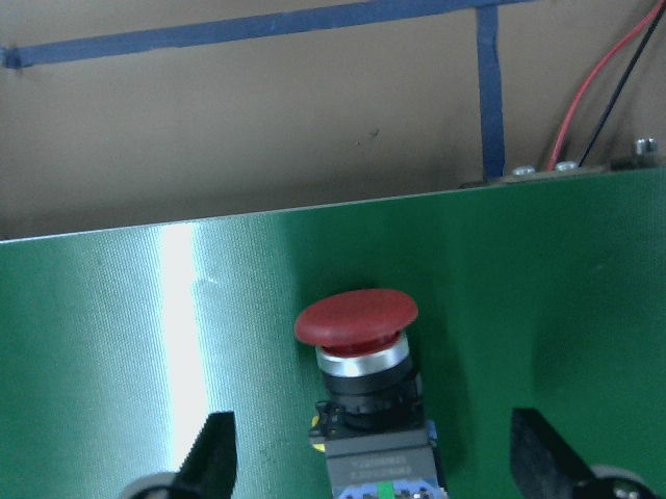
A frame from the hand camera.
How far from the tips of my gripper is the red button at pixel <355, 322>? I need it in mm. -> 35
